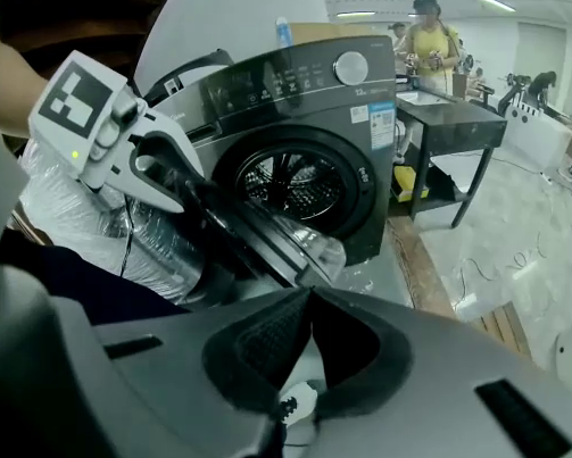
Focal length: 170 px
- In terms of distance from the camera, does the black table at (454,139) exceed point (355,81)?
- Yes
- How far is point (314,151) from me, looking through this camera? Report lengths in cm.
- Approximately 37 centimeters.
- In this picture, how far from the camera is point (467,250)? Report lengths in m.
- The camera is 0.80 meters from point (467,250).
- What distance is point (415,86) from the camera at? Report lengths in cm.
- Somewhere near 77 centimeters.
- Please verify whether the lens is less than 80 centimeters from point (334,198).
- Yes
